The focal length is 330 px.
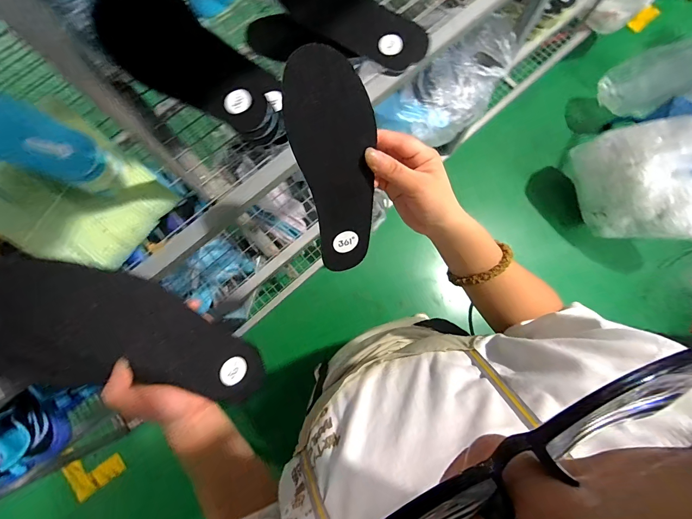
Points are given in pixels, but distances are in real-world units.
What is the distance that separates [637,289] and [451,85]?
118.6 cm

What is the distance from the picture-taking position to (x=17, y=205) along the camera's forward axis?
0.361 meters

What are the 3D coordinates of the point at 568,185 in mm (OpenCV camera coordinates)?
(912, -301, 1352)

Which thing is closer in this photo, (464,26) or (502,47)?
(464,26)

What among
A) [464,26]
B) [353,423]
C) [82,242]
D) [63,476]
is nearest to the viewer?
[353,423]

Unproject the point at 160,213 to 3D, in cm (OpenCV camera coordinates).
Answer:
(-23.0, -5.8, 41.0)

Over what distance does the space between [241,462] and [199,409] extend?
79 mm

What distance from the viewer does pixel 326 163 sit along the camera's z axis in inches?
11.19

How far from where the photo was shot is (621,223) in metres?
1.196

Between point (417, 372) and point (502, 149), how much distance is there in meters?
1.409

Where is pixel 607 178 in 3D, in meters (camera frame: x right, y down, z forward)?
(0.905, -0.279, 1.144)

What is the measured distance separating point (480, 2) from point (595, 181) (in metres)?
1.012

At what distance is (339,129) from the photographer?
26.8 centimetres

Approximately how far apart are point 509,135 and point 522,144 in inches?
2.88

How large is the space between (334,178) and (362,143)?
3.8 cm

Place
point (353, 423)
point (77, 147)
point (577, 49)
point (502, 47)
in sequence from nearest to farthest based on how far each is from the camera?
1. point (353, 423)
2. point (77, 147)
3. point (502, 47)
4. point (577, 49)

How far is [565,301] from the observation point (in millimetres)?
1558

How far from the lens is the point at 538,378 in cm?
23.6

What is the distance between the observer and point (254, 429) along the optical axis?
4.037 feet

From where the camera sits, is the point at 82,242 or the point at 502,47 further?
the point at 502,47

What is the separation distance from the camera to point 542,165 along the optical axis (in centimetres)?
145.9

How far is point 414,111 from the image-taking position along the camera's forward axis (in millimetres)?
792

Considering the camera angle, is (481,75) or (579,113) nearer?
(481,75)
